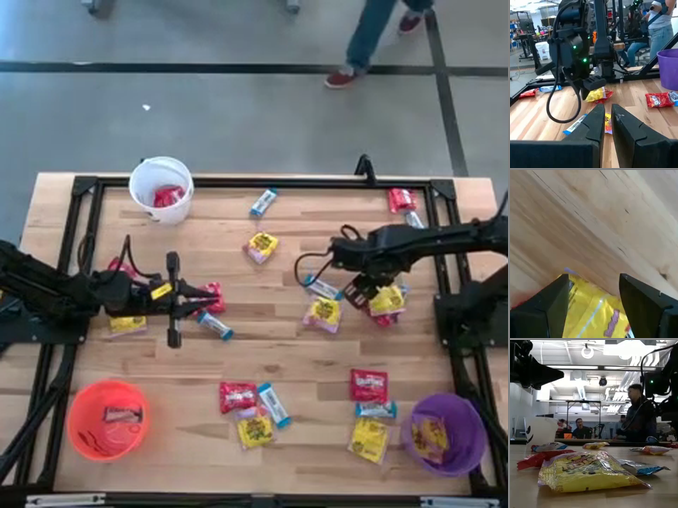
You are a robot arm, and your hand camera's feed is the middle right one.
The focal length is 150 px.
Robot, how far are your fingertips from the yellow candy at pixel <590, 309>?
About 1.6 inches
